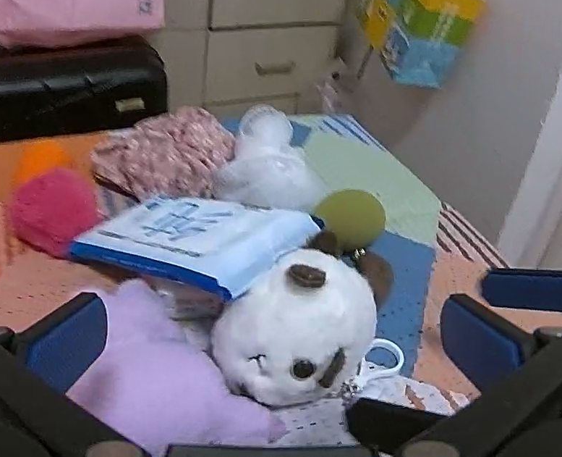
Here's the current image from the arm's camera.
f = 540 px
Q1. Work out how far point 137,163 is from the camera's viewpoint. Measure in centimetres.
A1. 35.6 cm

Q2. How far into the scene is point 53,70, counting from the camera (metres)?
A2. 0.835 m

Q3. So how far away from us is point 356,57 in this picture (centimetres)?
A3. 127.3 cm

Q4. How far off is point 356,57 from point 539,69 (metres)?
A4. 0.587 m

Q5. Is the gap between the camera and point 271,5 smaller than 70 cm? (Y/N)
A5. N

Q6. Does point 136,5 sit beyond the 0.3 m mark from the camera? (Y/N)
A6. Y

